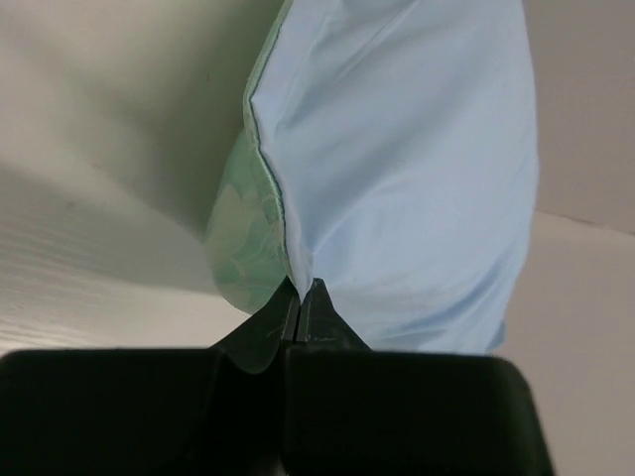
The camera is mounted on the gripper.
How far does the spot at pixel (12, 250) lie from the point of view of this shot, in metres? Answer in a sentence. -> From the lens, the spot at pixel (12, 250) is about 0.182m away.
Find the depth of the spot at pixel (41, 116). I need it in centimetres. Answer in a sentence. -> The spot at pixel (41, 116) is at a depth of 17.3cm.
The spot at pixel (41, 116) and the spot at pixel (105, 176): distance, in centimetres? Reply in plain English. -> Straight-line distance, the spot at pixel (41, 116) to the spot at pixel (105, 176): 4.1cm.
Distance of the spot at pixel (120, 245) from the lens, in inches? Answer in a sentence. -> The depth of the spot at pixel (120, 245) is 9.0in.
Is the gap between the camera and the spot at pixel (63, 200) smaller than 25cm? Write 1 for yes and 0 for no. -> 1
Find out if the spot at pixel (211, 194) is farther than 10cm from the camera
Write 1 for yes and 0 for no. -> 1
